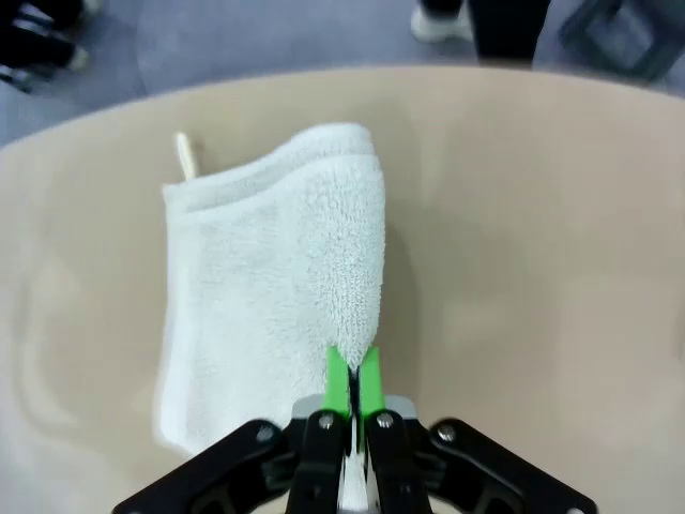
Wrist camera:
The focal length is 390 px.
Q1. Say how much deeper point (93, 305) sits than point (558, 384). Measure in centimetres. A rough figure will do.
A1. Approximately 6 cm

